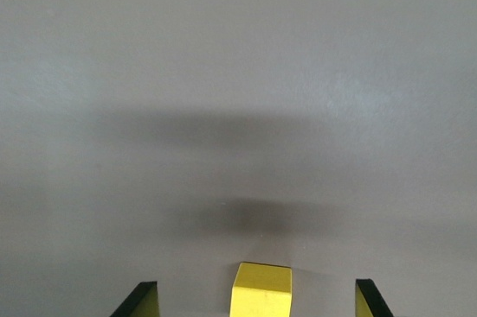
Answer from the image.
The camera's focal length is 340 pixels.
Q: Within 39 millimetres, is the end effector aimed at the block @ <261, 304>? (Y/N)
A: N
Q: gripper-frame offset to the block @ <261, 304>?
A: 3 millimetres left, 69 millimetres down, 106 millimetres forward
